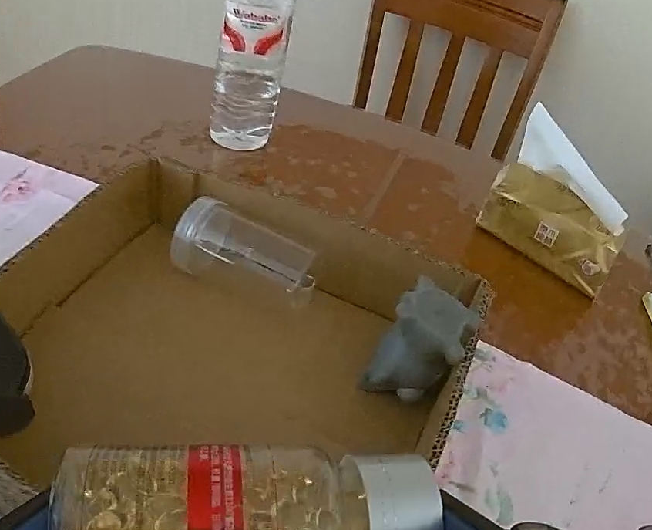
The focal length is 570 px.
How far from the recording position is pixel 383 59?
120.8cm

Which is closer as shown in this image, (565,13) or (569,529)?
(569,529)

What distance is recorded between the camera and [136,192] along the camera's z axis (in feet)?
1.281

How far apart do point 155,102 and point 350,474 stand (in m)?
0.579

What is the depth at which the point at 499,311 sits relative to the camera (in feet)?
1.473

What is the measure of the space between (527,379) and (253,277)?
210 millimetres

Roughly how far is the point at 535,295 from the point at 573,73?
0.863 metres

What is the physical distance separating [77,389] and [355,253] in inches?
7.67

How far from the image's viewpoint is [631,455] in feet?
1.181

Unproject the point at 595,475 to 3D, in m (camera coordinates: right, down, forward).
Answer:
(0.188, 0.134, 0.342)

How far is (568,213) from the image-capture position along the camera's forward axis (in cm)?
48.0

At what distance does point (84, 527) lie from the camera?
9.7cm

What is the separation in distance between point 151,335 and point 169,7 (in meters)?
1.263

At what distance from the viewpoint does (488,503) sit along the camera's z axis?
0.312m

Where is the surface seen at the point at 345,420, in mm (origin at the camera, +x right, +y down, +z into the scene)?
(12, 90, 326)

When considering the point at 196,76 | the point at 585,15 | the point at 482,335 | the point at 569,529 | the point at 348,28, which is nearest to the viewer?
the point at 569,529

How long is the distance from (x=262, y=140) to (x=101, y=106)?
0.194 meters

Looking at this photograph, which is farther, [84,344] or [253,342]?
[253,342]

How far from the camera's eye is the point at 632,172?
1.188 metres

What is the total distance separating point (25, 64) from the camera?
1.598m

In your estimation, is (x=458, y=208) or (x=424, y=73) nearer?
(x=458, y=208)

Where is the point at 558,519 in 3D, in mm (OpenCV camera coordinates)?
(150, 151, 312)

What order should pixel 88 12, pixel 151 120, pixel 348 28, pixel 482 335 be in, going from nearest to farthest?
pixel 482 335, pixel 151 120, pixel 348 28, pixel 88 12
